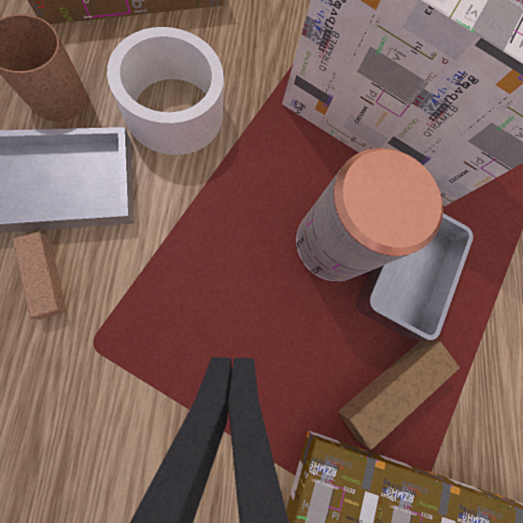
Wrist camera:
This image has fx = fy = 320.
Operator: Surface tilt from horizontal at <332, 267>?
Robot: 90°
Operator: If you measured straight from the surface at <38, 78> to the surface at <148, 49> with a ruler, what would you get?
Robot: 3.7 in
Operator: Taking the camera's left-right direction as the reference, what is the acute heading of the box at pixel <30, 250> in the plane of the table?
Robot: 71°
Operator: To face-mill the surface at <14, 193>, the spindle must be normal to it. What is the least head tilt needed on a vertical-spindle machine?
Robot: 0°
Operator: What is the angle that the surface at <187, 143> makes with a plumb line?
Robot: 0°
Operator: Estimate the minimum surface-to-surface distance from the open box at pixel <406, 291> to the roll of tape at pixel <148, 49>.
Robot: 7.7 in
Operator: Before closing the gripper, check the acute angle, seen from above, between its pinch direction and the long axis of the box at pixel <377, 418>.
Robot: 36°
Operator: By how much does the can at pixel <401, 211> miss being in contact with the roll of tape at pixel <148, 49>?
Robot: 4.7 in
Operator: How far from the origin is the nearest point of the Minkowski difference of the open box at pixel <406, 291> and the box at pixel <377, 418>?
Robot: 0.2 in
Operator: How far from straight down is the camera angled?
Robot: 15°
